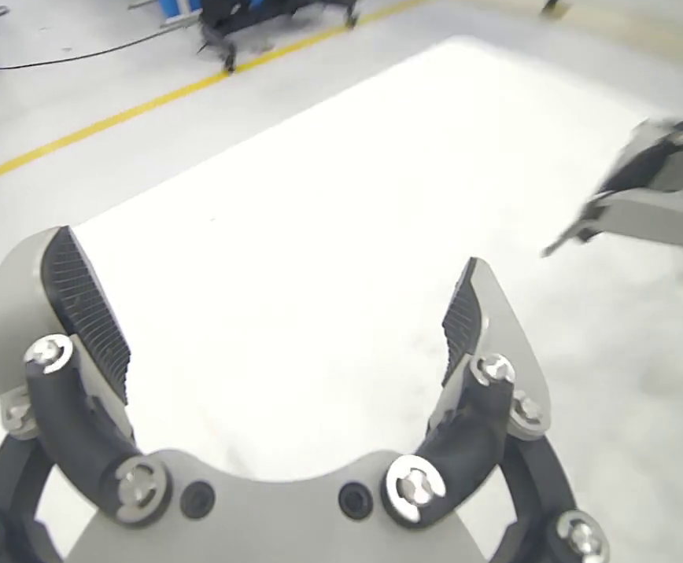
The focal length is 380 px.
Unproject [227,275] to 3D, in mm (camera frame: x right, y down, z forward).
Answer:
(-103, -5, 333)

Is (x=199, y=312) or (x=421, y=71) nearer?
(x=199, y=312)

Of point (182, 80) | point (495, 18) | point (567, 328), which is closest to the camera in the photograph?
point (567, 328)

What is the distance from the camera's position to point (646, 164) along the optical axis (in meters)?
0.20

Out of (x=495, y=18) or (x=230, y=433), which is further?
(x=495, y=18)

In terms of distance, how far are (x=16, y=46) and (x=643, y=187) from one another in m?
3.47

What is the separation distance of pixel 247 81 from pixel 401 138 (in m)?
1.77

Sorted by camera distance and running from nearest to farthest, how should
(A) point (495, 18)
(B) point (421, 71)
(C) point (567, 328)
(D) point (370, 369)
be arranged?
(D) point (370, 369) < (C) point (567, 328) < (B) point (421, 71) < (A) point (495, 18)

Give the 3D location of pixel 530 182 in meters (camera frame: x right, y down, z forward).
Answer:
(0.207, -0.108, 0.432)

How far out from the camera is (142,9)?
8.138ft

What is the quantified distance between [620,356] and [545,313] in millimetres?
60

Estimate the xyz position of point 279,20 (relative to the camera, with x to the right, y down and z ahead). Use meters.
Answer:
(-0.404, -1.794, 2.355)

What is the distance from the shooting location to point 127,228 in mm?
354

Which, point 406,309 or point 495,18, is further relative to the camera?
point 495,18

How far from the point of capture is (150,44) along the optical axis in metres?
2.11

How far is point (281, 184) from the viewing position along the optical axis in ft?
1.33

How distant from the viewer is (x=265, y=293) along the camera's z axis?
1.071 ft

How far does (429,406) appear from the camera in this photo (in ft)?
0.94

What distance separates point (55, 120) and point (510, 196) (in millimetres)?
2150

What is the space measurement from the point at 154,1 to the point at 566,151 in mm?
3455

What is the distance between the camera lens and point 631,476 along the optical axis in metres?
0.28

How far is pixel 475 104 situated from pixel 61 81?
243.2 centimetres

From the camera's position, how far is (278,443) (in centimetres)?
26.2
